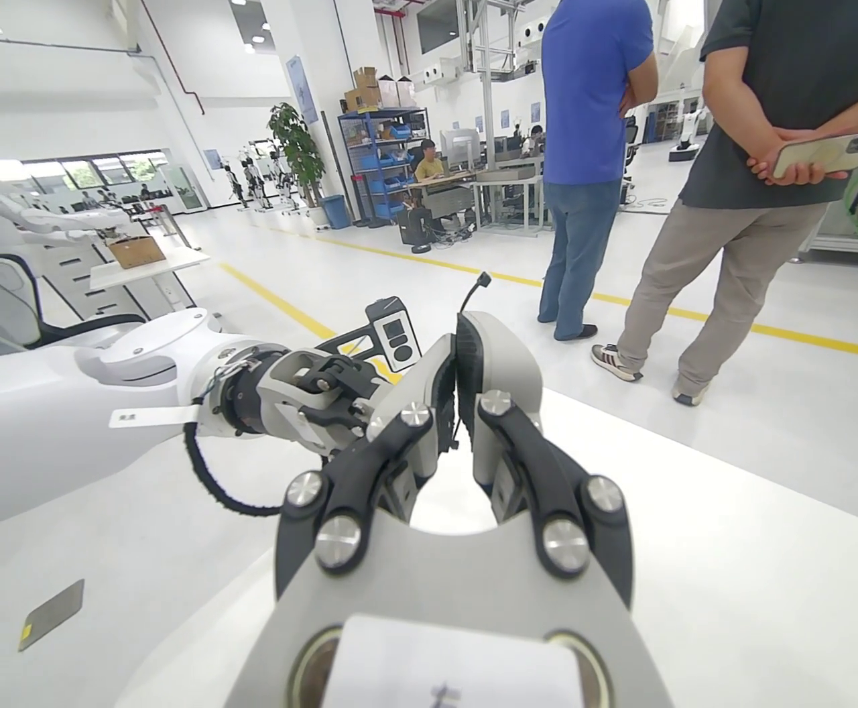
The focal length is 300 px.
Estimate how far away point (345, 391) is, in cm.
17.4
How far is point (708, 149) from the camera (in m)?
0.928
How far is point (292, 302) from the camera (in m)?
2.829
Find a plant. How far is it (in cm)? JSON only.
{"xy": [287, 126], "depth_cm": 455.4}
